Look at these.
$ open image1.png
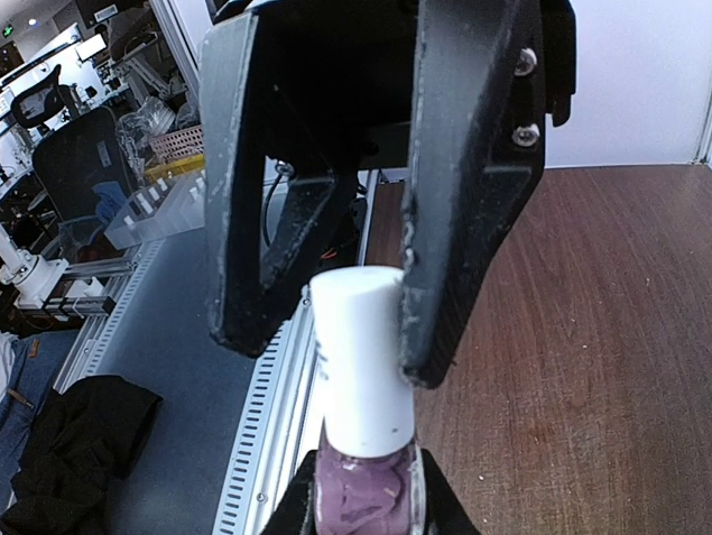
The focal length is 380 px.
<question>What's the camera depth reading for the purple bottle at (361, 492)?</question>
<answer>roughly 0.058m</answer>
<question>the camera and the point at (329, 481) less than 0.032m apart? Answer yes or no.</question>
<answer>no</answer>
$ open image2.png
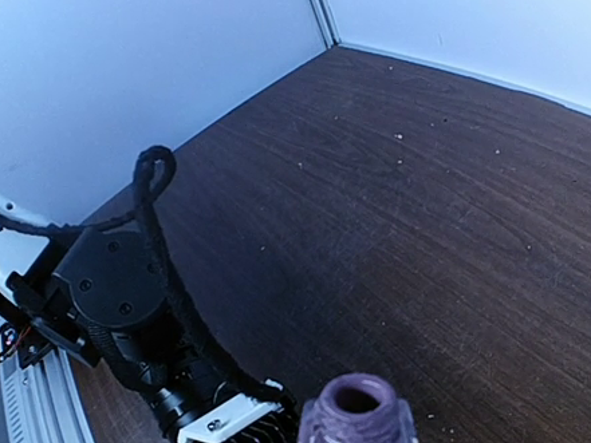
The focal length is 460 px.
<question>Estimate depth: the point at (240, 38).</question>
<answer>roughly 0.848m</answer>
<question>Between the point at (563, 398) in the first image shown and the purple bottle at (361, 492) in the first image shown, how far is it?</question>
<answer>roughly 0.387m</answer>
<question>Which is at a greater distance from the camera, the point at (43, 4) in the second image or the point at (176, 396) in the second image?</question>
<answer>the point at (43, 4) in the second image</answer>
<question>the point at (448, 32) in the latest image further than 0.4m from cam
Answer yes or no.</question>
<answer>yes</answer>
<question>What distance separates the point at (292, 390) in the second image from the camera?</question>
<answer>roughly 0.389m</answer>
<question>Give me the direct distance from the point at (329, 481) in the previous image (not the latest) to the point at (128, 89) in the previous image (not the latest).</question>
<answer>roughly 1.451m</answer>
